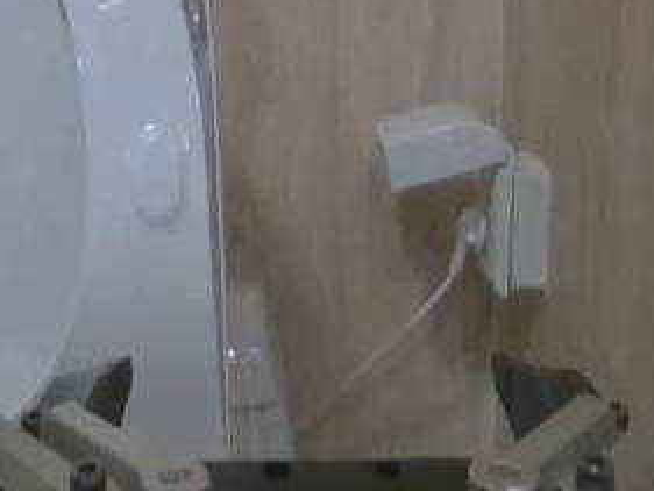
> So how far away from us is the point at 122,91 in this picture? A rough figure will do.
about 0.48 metres
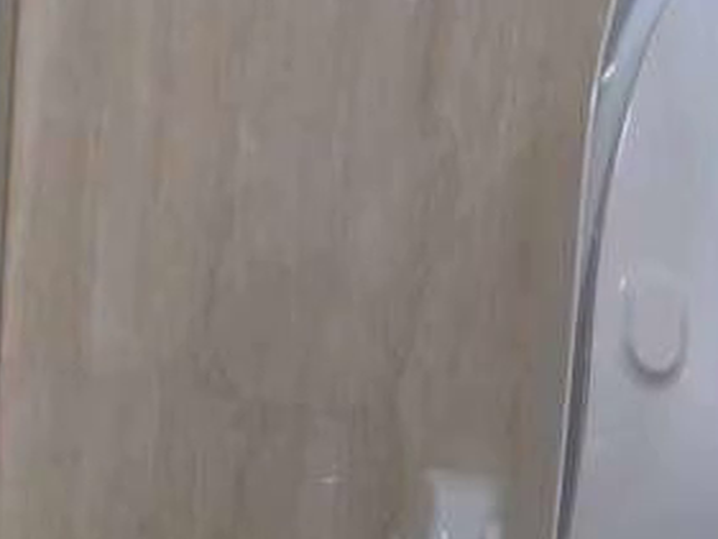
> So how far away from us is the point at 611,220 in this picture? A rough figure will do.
about 0.45 metres
